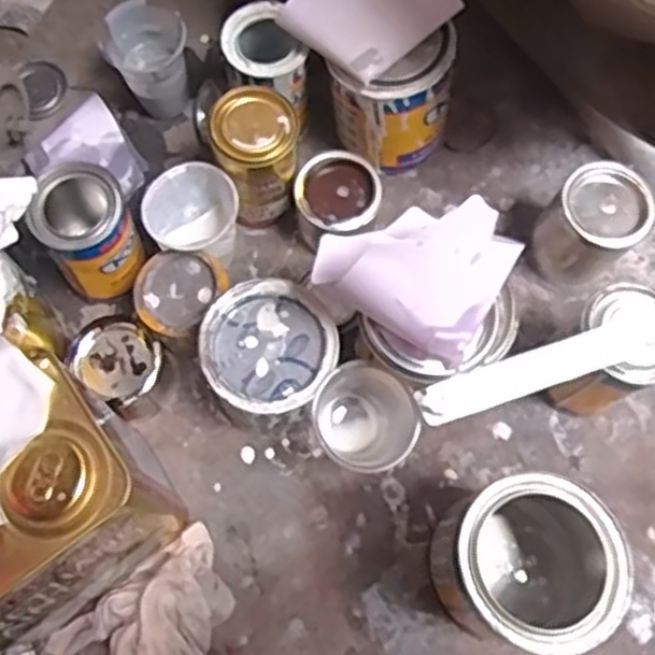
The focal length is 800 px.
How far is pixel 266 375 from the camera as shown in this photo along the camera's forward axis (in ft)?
1.957

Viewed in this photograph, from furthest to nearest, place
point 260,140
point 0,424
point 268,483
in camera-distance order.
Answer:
point 268,483
point 260,140
point 0,424

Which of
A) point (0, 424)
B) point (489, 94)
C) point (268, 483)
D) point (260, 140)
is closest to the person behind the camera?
point (0, 424)

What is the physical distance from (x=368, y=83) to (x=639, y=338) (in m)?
0.277

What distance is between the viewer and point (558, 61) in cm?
81.2

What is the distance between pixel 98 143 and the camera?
765mm

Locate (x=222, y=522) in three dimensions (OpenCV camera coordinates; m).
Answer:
(-0.087, 0.157, 0.680)

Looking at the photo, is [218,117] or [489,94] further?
[489,94]

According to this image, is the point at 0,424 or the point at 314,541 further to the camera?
the point at 314,541

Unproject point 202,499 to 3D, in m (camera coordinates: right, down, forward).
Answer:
(-0.104, 0.140, 0.683)

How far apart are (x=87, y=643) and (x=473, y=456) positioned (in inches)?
13.31

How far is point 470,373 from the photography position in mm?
566

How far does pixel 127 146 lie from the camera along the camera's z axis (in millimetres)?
770

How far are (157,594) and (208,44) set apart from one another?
532 mm

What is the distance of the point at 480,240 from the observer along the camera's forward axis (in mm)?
506

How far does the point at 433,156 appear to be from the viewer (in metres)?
0.768

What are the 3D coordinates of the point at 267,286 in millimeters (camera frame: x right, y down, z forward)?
(-47, -32, 618)

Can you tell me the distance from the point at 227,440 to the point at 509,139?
0.393 meters

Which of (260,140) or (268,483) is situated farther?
(268,483)

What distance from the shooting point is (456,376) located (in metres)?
0.565

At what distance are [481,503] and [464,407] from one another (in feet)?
0.207

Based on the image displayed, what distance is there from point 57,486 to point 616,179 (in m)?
0.484

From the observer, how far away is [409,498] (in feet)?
2.239
